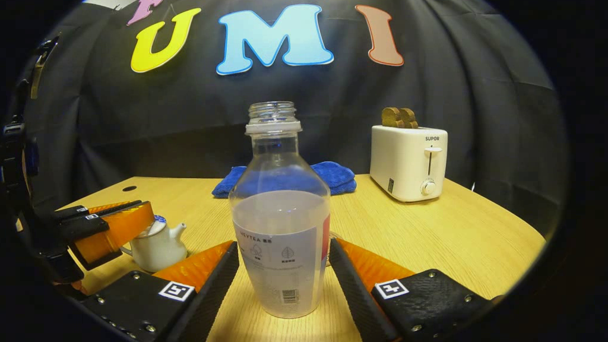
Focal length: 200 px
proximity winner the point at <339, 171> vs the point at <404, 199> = The point at <404, 199>.
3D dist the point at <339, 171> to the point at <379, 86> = 31 centimeters.
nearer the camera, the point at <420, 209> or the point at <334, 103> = The point at <420, 209>.
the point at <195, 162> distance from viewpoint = 55 centimeters.
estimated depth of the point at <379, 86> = 47 centimeters.
